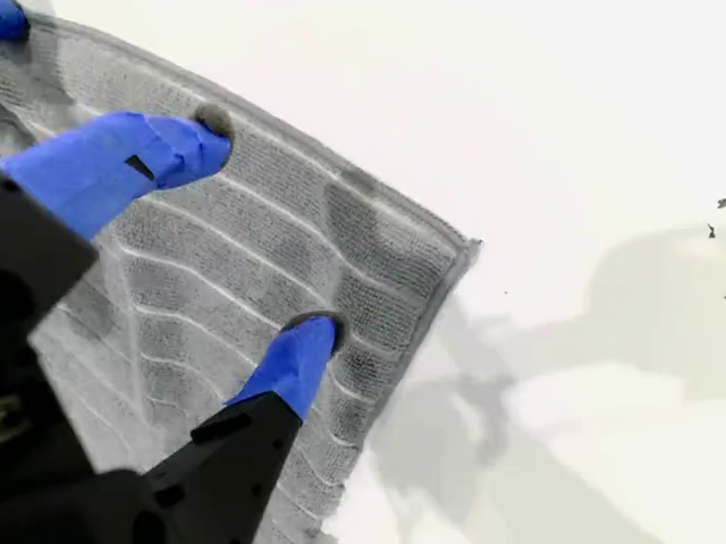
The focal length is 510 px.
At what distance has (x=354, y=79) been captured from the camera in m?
0.160

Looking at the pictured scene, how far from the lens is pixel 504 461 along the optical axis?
0.190 m

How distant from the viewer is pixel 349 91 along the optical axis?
162 mm

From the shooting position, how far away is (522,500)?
0.193 metres

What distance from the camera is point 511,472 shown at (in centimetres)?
19.1

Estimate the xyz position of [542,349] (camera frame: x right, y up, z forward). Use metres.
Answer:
(0.057, -0.026, 0.168)

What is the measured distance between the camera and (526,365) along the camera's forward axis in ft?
0.566

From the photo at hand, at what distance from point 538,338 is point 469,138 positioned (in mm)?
68

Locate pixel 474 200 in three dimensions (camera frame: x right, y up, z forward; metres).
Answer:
(0.033, 0.022, 0.158)

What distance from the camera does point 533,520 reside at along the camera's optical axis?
19.3cm

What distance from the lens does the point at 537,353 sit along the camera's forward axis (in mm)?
169

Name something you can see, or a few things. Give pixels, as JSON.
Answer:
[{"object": "towel", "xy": [226, 283]}]
